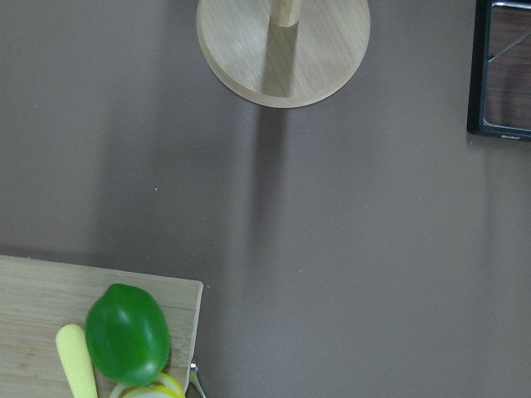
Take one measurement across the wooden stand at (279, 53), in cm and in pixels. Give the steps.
Physical span ≈ 13.9 cm
Edges: (203, 53), (364, 53)
Span in the image = 364 − 203 = 161 px
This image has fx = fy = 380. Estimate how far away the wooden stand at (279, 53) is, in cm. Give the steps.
Distance from the camera = focal length × physical span / span in the image = 380 × 13.9 / 161 = 32.8 cm
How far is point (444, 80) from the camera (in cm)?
34.1
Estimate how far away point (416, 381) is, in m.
0.32
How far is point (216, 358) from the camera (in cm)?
31.3
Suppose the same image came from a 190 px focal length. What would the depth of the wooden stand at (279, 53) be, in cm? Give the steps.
Distance from the camera = focal length × physical span / span in the image = 190 × 13.9 / 161 = 16.4 cm
